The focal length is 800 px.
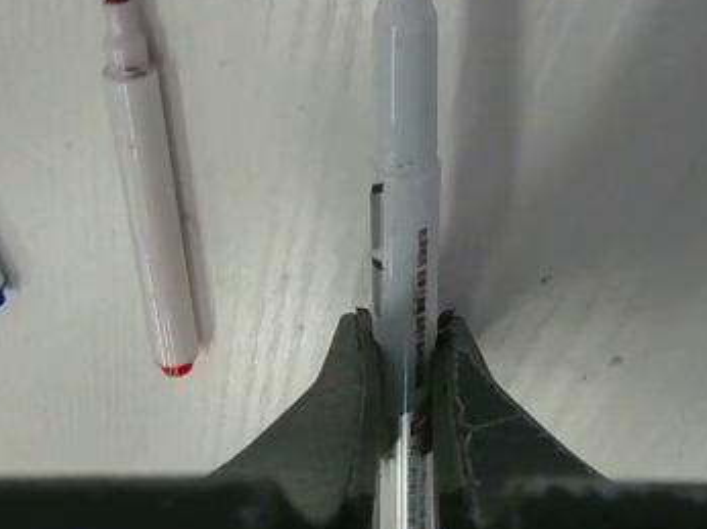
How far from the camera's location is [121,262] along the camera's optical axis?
0.569 feet

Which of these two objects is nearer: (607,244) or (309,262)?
(607,244)

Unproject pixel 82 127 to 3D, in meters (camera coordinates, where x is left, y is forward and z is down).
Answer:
(0.051, 0.154, -0.026)

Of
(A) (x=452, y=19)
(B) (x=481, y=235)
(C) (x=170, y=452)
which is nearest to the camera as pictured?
(A) (x=452, y=19)

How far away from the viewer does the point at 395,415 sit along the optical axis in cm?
13.0

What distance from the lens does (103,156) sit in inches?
6.16

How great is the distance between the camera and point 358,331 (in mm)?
131

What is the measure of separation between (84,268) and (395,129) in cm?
9.9

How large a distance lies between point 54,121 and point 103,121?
0.01m

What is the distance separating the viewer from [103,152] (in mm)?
156

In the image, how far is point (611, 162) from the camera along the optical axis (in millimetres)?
117

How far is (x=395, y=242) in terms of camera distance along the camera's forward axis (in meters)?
0.11

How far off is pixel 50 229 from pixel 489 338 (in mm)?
96

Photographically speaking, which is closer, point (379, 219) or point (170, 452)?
point (379, 219)

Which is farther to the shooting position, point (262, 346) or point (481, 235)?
point (262, 346)

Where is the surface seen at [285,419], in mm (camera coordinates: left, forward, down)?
(8, 96, 18)

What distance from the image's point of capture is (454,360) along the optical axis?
0.380 ft

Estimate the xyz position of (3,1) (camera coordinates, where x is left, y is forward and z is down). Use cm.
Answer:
(6.1, 14.3, -4.6)

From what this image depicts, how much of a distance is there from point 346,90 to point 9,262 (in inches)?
3.99

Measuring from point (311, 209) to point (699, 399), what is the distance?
77 millimetres

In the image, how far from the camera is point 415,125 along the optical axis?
4.18 inches

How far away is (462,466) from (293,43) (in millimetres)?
75

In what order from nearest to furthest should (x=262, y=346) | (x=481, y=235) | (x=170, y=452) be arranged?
(x=481, y=235)
(x=262, y=346)
(x=170, y=452)
